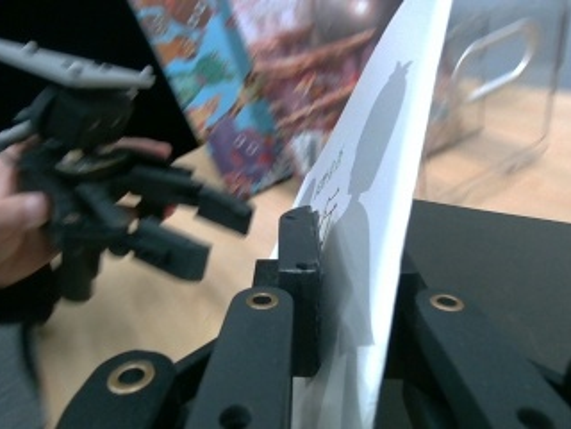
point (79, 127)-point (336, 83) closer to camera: point (79, 127)
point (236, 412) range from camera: 1.9 in
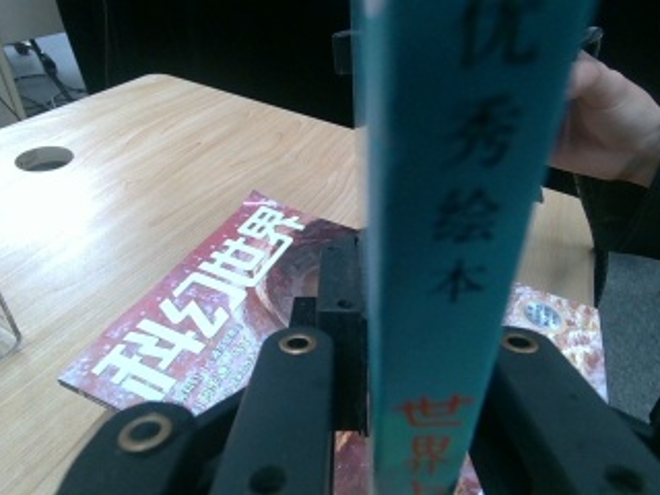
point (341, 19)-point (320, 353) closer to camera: point (320, 353)
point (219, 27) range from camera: 56.5 in
